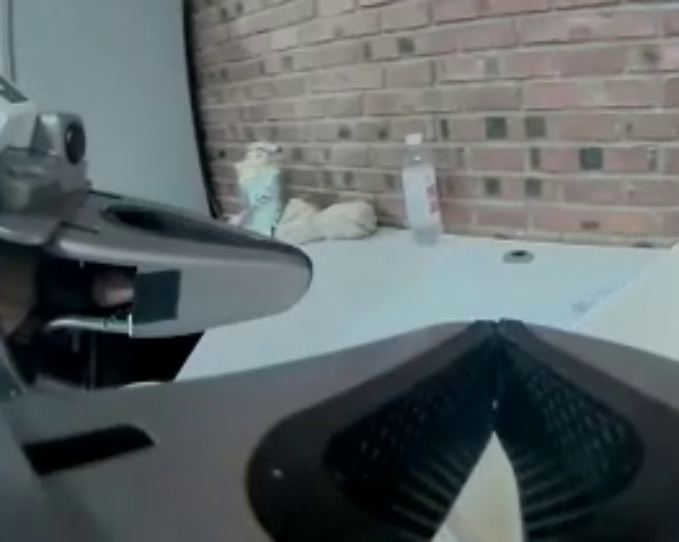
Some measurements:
1. Under 200 cm from the camera, the point at 163,24? Yes or no?
yes
2. Is the camera closer to the point at 533,212 than to the point at 484,1? Yes or no?
no
3. Does the point at 496,192 appear deeper in the image than the point at 615,55? Yes or no?
yes
4. What depth would a depth sensor at the camera report for the point at 657,9 in centimeters?
35 cm
5. What's the camera depth reading for the point at 631,89 in centimeters?
44 cm
